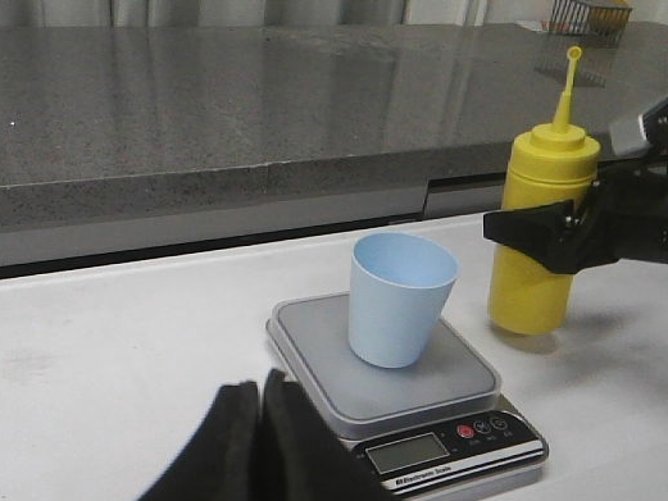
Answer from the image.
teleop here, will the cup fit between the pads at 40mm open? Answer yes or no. No
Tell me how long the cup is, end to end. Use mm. The span of the cup along its longest direction is 101mm.
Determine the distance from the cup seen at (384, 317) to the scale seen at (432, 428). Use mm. The Euclidean distance from the cup seen at (384, 317) to the scale seen at (432, 428) measures 87mm.
